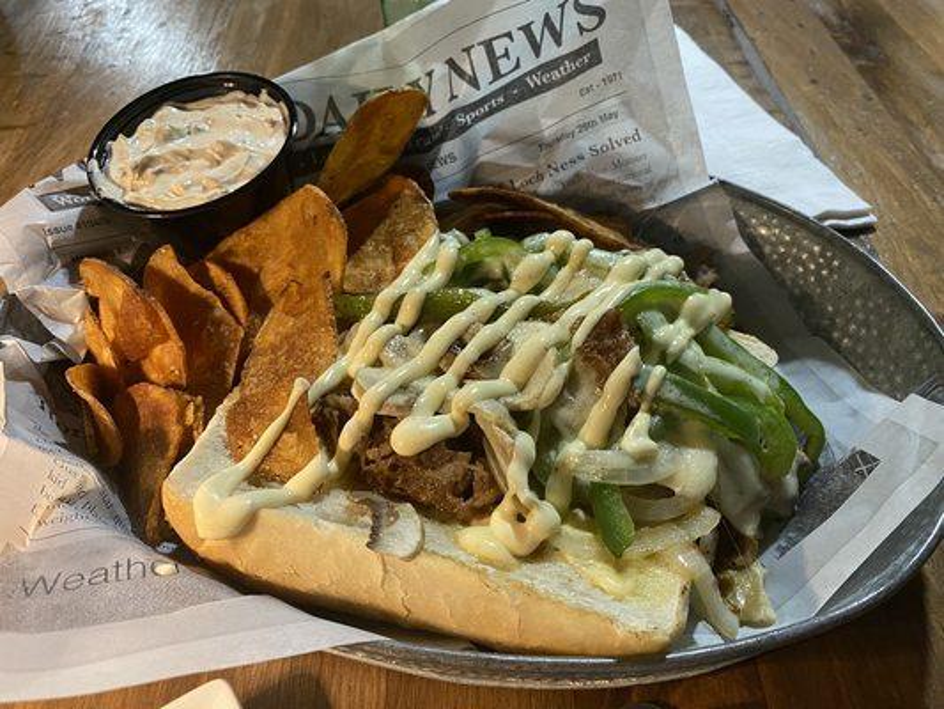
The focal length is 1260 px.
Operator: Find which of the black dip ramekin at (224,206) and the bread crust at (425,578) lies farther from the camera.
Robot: The black dip ramekin
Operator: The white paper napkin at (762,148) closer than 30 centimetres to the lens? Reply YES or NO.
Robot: NO
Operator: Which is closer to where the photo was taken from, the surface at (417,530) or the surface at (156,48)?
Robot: The surface at (417,530)
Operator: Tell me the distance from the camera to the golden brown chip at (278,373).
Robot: Approx. 38.4 centimetres
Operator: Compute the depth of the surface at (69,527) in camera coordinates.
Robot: Approx. 35.6 centimetres
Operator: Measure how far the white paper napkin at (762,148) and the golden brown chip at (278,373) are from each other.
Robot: Approx. 23.4 centimetres
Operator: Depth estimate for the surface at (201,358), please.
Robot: Approx. 40.3 centimetres
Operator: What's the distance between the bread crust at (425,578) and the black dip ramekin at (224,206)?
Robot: Approx. 15.3 centimetres
